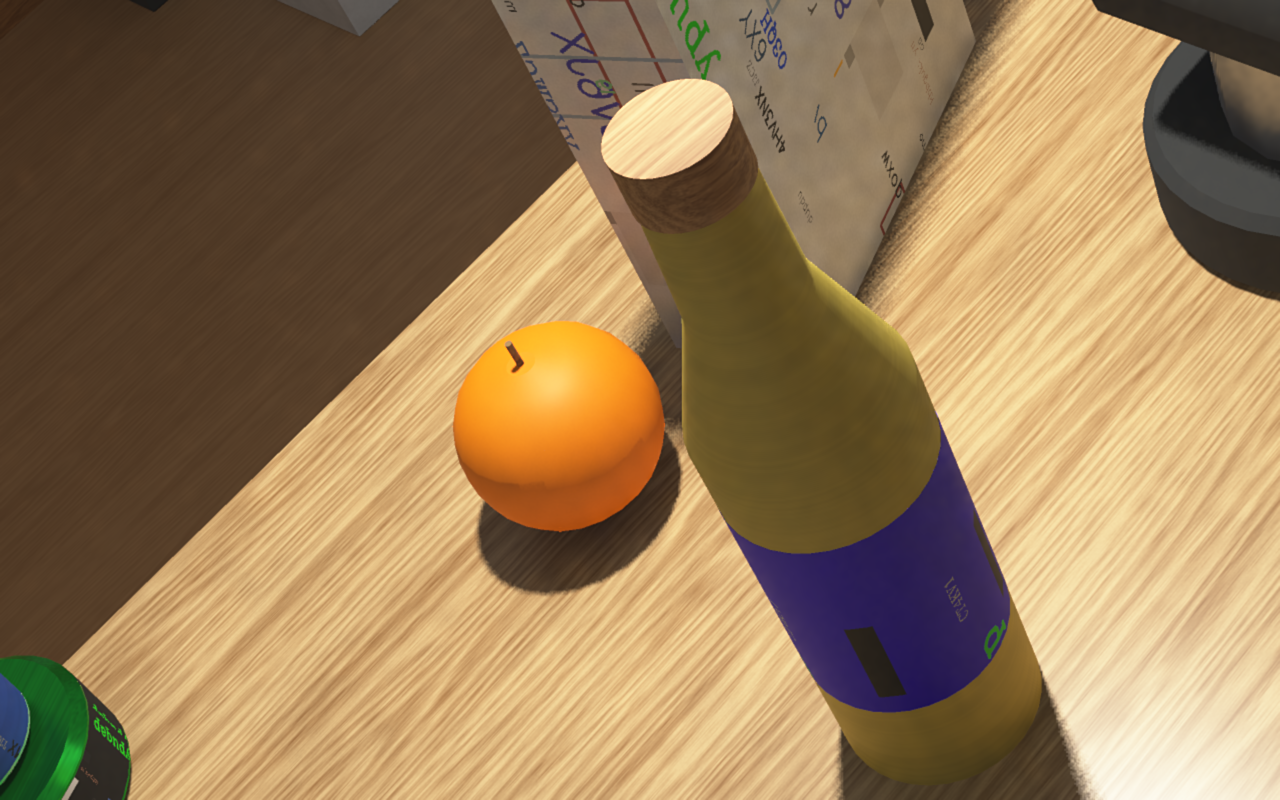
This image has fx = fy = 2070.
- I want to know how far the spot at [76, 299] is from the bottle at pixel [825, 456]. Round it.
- 86 inches
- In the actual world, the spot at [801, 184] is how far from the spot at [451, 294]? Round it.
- 7 inches
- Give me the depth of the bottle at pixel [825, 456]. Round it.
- 19 inches
